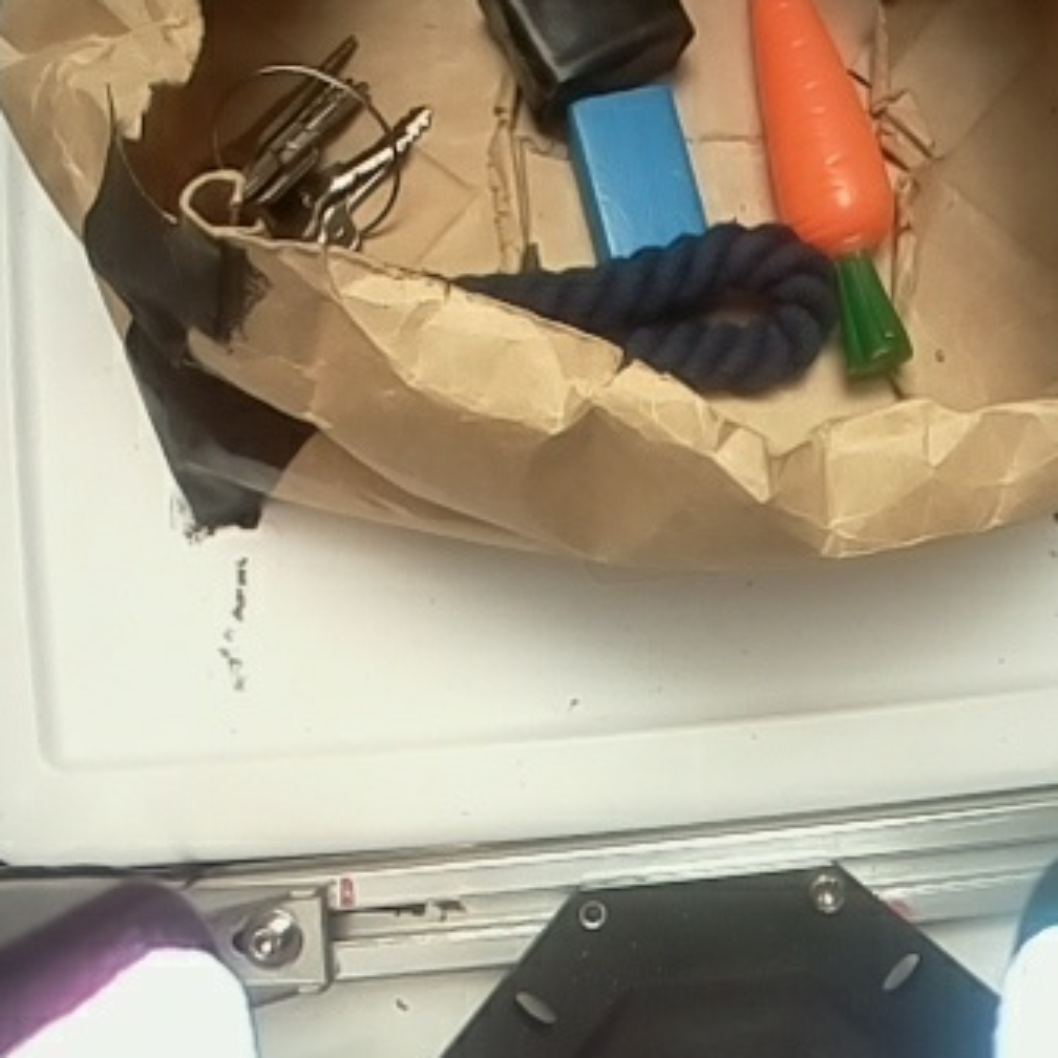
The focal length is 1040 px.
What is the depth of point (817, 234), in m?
0.271
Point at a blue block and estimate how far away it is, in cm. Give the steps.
Position in the image: (643, 168)
Edge pixels: (581, 183), (691, 156)
Size in pixels = sqrt((691 - 581)^2 + (183 - 156)^2) = 113 px
Real size ≈ 3.1 cm
Depth = focal length * real size / size in pixels = 1040 * 3.1 / 113 = 28.5 cm
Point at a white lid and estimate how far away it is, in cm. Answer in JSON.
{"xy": [675, 662], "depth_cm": 28.0}
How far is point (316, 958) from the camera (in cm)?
27.4
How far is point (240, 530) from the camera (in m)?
0.283
